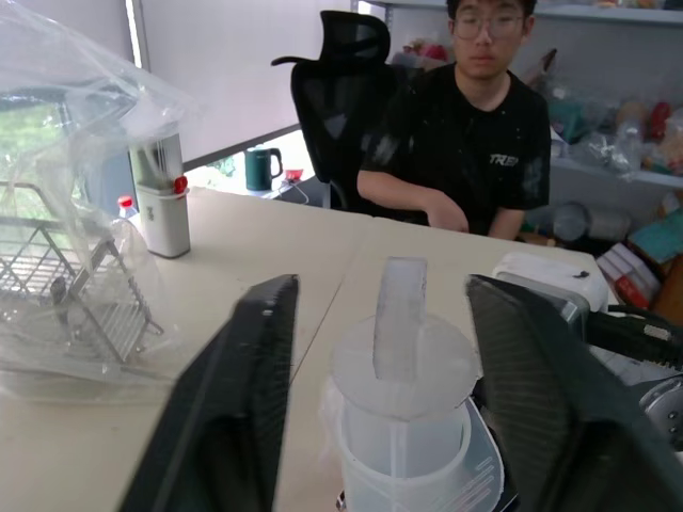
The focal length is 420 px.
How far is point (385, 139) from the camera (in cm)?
99.0
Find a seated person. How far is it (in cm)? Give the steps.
Position in the image: (470, 140)
Edge pixels: (381, 120), (549, 120)
Apparent size = 549 - 381 = 168 px
Actual size ~ 37.9 cm
Depth = focal length * actual size / apparent size = 420 * 37.9 / 168 = 94.8 cm
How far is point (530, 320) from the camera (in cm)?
7.6
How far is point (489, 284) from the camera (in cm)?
9.4
